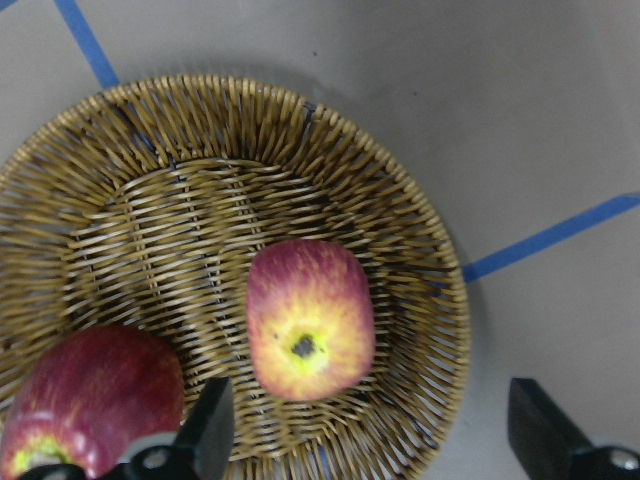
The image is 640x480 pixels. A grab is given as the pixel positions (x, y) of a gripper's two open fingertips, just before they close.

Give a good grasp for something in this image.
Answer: [[228, 313], [391, 309]]

